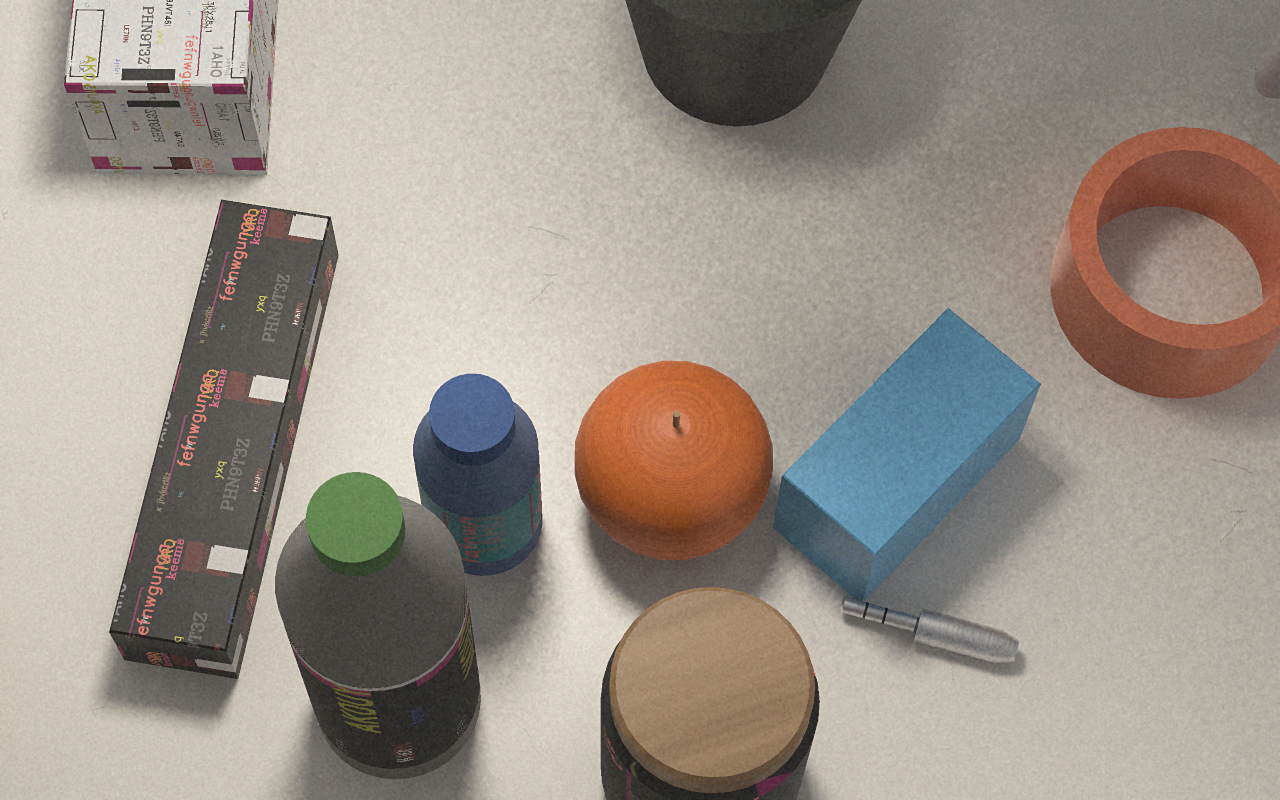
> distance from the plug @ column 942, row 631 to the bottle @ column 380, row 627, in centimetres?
24.8 cm
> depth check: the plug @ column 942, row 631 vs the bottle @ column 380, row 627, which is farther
the plug
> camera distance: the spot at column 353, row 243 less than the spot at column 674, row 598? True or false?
false
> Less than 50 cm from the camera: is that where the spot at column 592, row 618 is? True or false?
false
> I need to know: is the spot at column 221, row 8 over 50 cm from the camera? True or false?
true
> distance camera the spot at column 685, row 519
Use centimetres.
96.2 cm
